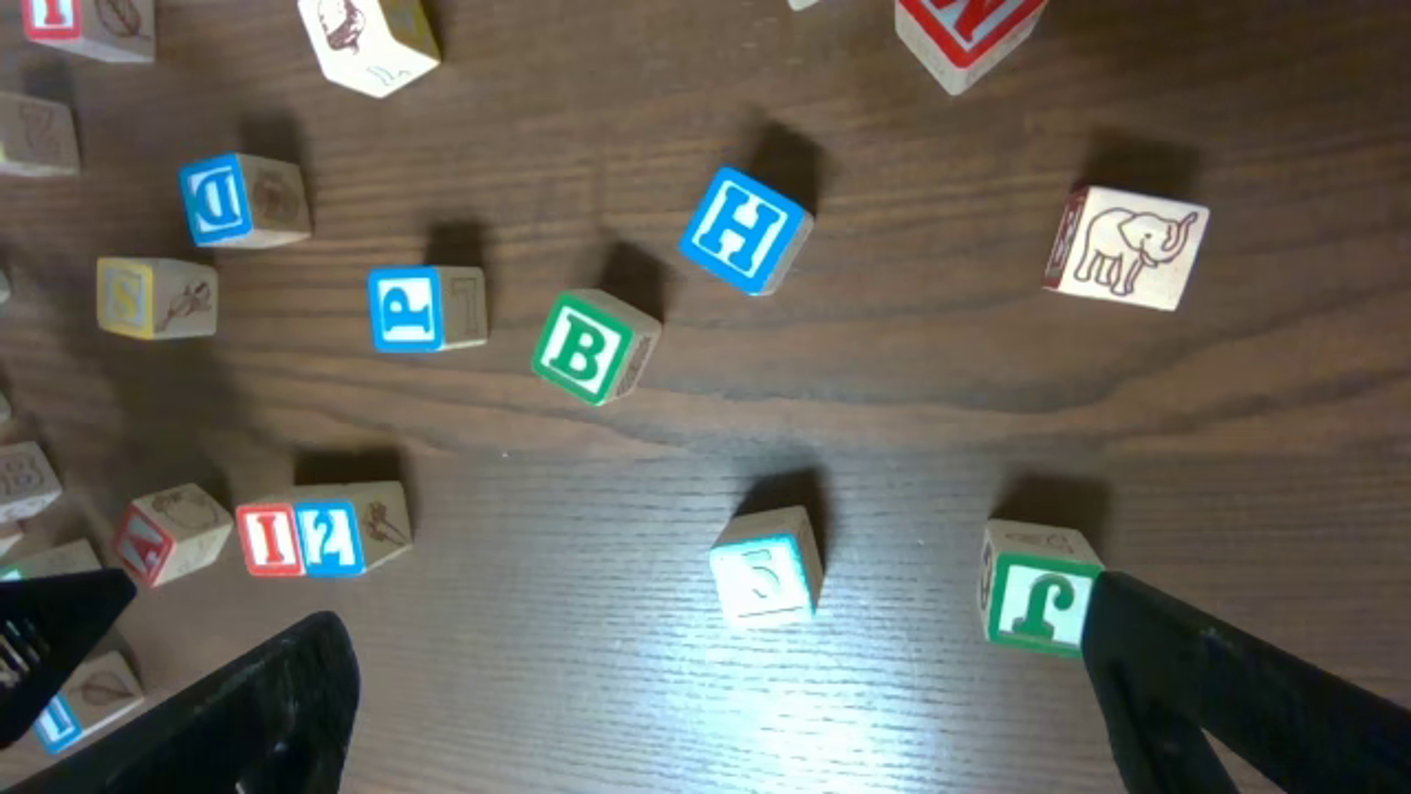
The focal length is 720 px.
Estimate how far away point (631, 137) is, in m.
0.255
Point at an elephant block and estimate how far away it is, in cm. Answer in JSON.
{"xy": [1129, 232], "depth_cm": 19.1}
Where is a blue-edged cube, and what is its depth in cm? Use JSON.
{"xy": [243, 188], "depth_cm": 26.7}
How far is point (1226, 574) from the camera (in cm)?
22.5
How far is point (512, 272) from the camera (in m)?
0.275
